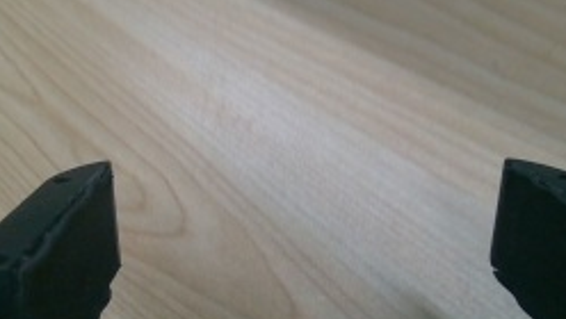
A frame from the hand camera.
[INFO] the spot at [482, 149] vs the spot at [76, 26] farther: the spot at [76, 26]
[INFO] farther from camera (the spot at [523, 254] vs the spot at [222, 153]): the spot at [222, 153]
[INFO] the spot at [446, 203] camera distance: 136 mm
[INFO] Euclidean the spot at [5, 64]–the spot at [222, 153]: 85 mm
[INFO] distance camera to the spot at [5, 64]: 164 mm
[INFO] the spot at [265, 162] depth estimate: 143 mm
